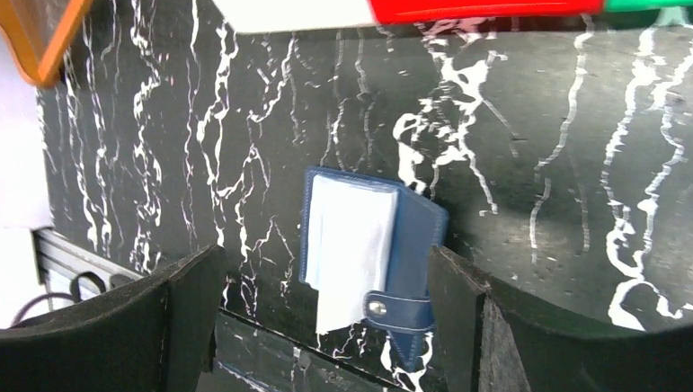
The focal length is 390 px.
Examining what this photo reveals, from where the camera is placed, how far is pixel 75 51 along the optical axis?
48.4 cm

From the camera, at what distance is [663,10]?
0.645 ft

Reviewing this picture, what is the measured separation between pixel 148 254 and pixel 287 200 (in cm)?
23.9

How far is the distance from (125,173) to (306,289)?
283 mm

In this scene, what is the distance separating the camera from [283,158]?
13.26 inches

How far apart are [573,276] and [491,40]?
0.499ft

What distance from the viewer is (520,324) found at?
0.07 metres

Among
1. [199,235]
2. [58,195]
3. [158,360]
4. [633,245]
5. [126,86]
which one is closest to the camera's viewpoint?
[158,360]

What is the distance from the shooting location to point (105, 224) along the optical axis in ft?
1.68

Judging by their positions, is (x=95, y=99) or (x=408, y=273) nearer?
(x=408, y=273)

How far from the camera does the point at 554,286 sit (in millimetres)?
241

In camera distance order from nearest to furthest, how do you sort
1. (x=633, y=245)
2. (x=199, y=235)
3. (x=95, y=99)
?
(x=633, y=245), (x=199, y=235), (x=95, y=99)

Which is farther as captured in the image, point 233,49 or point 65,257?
point 65,257

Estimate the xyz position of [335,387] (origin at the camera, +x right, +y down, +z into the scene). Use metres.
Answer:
(-0.010, 0.175, 0.351)

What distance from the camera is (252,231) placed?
37.0 cm

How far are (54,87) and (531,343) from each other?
2.133ft

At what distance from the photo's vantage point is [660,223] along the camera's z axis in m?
0.21

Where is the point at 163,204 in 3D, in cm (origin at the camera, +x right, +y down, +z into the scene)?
(-20.8, 1.0, 43.8)

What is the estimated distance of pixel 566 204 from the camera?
231 mm

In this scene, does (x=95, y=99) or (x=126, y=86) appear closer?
(x=126, y=86)

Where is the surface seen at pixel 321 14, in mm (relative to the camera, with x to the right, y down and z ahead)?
(-16, -117, 255)

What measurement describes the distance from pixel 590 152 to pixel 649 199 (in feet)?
0.13

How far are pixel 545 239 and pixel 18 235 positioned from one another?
74.0 cm
